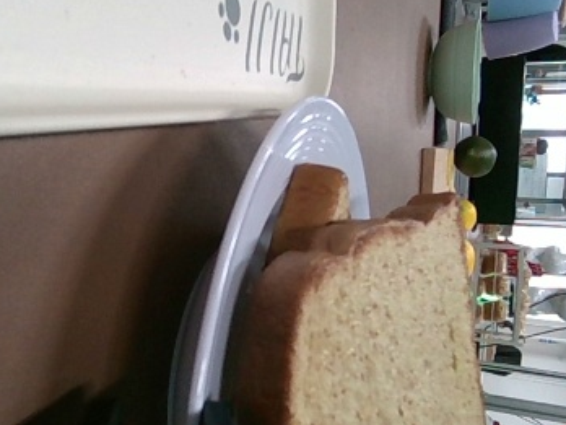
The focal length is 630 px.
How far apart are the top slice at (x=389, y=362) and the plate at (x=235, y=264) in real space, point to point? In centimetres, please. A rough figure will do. approx. 6 centimeters
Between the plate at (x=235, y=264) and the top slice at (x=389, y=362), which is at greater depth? the top slice
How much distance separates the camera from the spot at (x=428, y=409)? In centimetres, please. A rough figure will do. approx. 22 centimeters
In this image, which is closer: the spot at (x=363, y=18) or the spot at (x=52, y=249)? the spot at (x=52, y=249)
